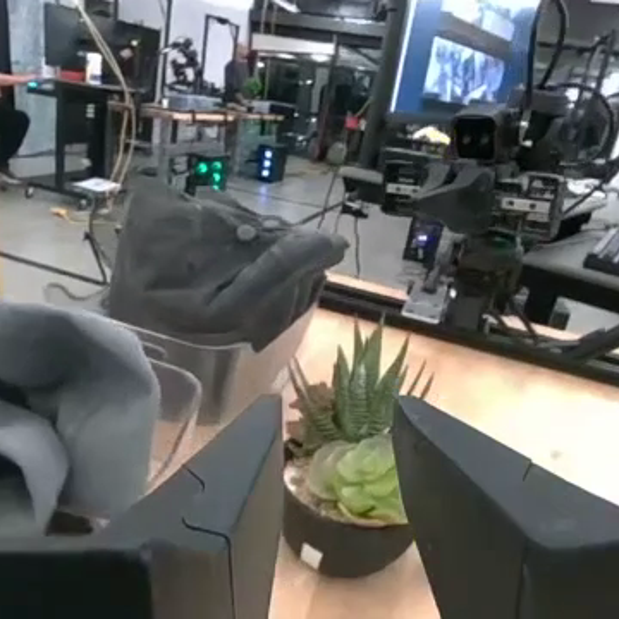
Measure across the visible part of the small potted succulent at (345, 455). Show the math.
Physical size ≈ 15.0 cm
Edge pixels: (343, 349), (349, 576)
Size in pixels = √((349 - 343)² + (576 - 349)²) = 227 px
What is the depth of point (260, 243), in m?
0.484
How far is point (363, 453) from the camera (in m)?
0.332
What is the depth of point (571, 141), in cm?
56.6
